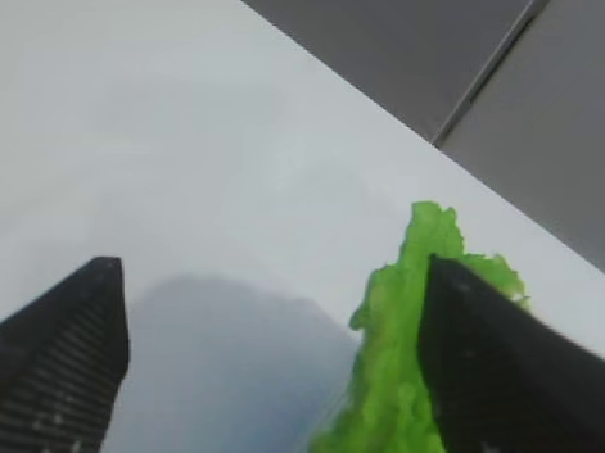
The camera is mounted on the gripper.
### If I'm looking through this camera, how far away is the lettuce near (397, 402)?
about 147mm

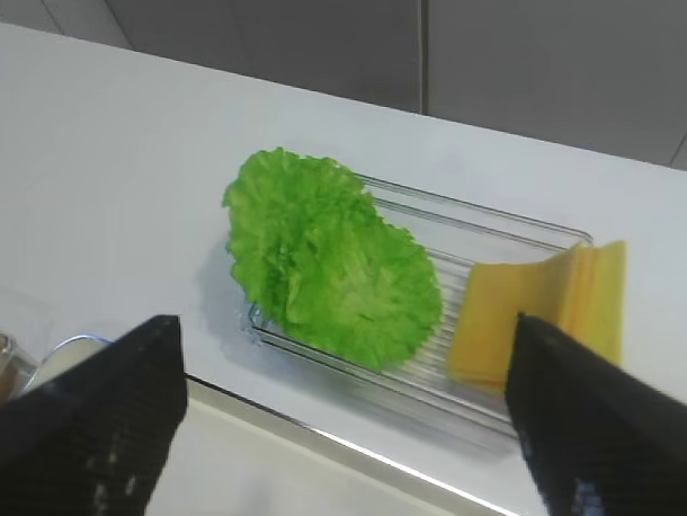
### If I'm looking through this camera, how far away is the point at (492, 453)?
about 357mm

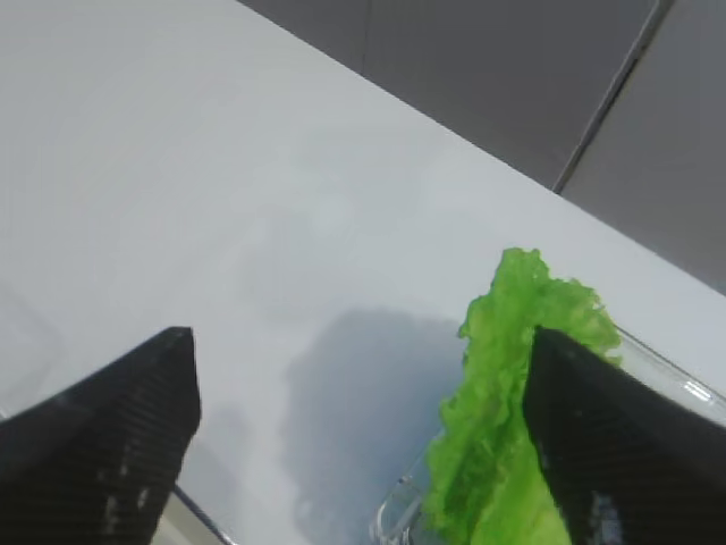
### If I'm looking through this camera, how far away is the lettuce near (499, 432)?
about 194mm

